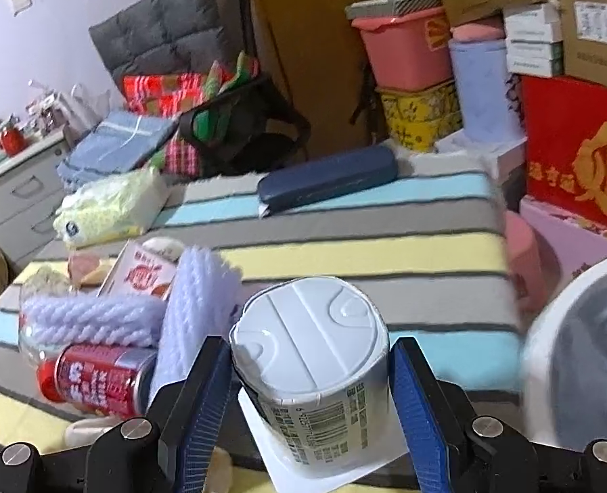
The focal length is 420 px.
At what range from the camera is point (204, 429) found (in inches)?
3.24

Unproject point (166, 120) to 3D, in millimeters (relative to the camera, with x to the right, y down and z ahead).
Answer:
(-311, -286, 881)

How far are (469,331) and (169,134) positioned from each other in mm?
745

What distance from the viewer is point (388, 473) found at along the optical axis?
0.173 meters

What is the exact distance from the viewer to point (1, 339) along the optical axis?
0.356 metres

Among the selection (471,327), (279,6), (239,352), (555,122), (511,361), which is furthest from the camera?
(279,6)

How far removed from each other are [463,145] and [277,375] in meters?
0.955

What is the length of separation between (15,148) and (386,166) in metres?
1.227

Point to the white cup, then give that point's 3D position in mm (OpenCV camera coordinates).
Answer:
(316, 372), at (3, 33, 104)

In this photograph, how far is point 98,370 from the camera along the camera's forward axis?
0.216 metres

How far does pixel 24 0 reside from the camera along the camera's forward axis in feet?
3.743

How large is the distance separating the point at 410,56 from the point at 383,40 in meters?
0.080

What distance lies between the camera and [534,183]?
85.6 cm

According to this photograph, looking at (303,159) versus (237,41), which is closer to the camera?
(237,41)

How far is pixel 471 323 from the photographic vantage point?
0.234 metres

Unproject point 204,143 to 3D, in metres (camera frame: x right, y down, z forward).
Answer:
(-0.184, -0.190, 0.738)

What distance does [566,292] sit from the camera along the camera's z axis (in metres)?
0.220

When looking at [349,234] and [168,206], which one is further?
[168,206]
